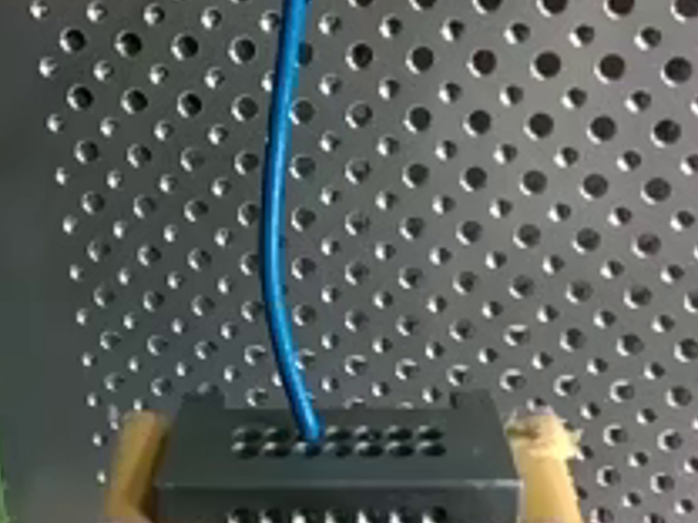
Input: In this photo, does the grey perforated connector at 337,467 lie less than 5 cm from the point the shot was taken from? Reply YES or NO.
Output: NO.
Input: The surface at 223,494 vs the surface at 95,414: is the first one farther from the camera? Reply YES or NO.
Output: NO.
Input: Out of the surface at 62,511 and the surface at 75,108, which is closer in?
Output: The surface at 75,108.
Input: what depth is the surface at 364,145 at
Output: 33.8 cm.
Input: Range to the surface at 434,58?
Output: 31.9 cm.
